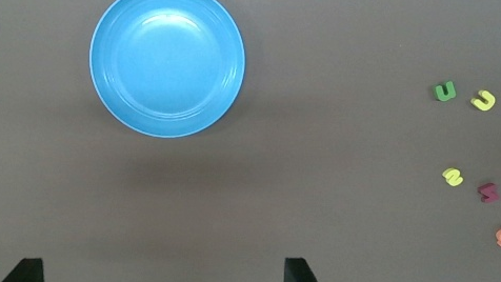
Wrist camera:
How far ahead of your fingertips is the blue plate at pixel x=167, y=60, counting only the way the gripper faces? Use inches. I'd say 15.2 inches.
aligned with the blue plate within 2 inches? no
